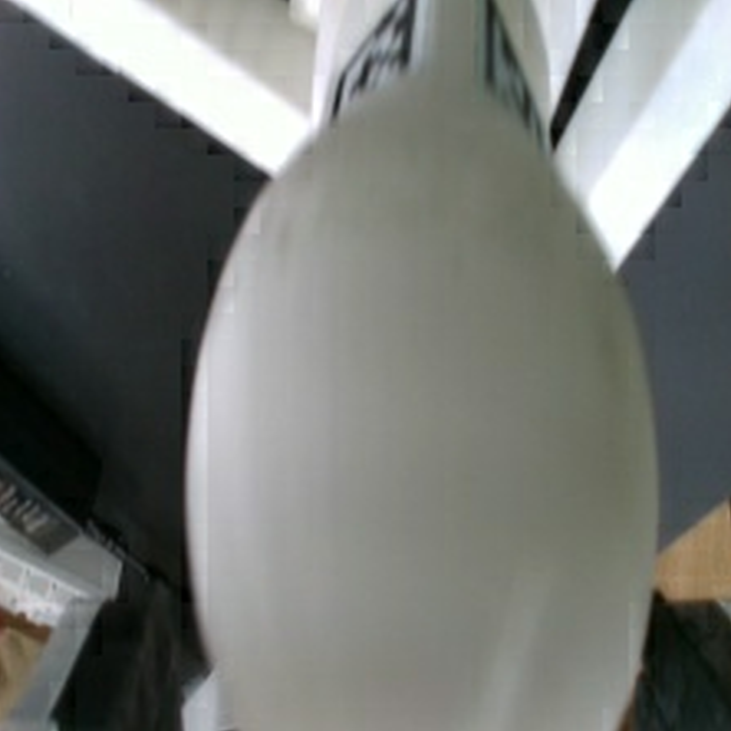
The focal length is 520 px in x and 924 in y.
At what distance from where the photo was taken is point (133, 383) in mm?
316

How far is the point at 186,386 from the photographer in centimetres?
30.9

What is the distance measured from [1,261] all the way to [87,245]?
0.06 m

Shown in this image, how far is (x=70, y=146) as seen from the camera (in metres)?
0.23

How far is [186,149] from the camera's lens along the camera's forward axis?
0.739 ft

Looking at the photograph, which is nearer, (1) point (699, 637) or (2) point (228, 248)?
(1) point (699, 637)

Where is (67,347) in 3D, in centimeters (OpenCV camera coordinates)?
(-17.4, -0.6, 30.7)

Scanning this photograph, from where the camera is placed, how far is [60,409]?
0.34 metres

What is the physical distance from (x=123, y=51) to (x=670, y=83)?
166 mm

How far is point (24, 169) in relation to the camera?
0.803 feet

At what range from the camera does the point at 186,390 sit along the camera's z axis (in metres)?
0.31

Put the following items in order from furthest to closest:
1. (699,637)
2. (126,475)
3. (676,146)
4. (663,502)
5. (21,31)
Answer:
(126,475), (663,502), (21,31), (676,146), (699,637)

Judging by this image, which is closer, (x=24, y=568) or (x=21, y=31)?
(x=21, y=31)

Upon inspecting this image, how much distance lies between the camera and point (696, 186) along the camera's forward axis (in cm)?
19.8

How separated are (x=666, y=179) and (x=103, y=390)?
304 millimetres

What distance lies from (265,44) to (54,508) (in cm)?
26.2

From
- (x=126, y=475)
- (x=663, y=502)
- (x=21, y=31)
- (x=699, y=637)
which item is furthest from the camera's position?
(x=126, y=475)

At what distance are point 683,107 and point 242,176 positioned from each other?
0.543ft

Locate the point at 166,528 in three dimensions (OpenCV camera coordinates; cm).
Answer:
(-15.2, 7.0, 40.1)

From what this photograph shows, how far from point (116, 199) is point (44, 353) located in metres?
0.11

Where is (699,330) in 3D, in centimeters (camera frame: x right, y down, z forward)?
(14.9, -0.9, 23.1)

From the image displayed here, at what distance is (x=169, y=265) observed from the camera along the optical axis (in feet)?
0.86

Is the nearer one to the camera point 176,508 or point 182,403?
point 182,403
